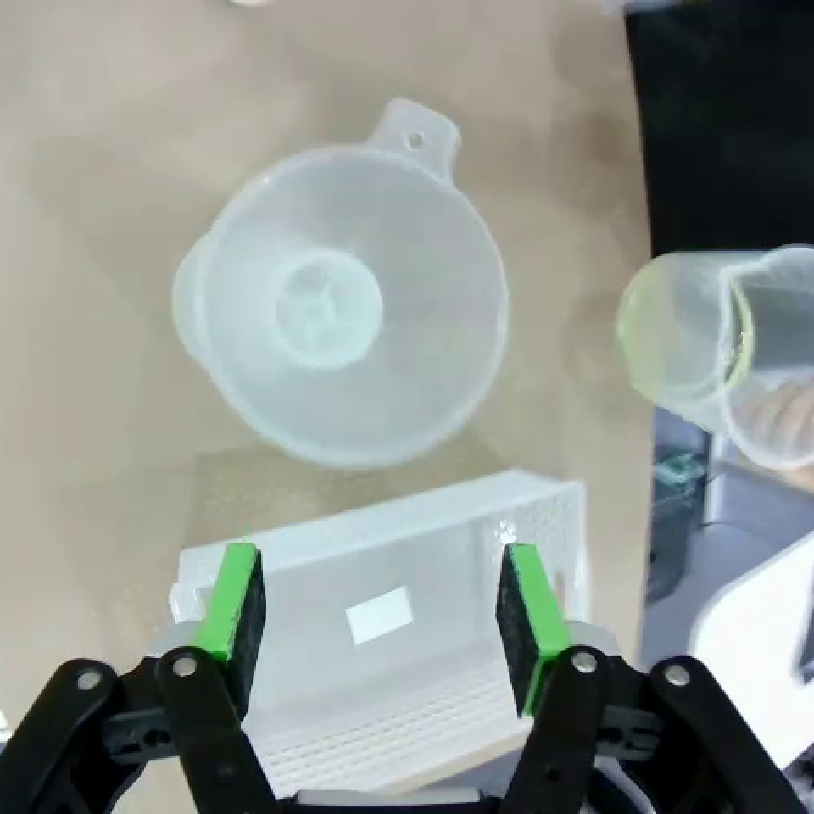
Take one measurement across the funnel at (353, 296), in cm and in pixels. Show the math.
Real size ≈ 10.0 cm
Edge pixels: (280, 162), (434, 445)
Size in the image = √((434 - 280)² + (445 - 162)²) = 322 px
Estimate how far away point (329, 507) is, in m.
0.433
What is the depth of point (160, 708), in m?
0.094
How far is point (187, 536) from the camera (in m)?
0.402
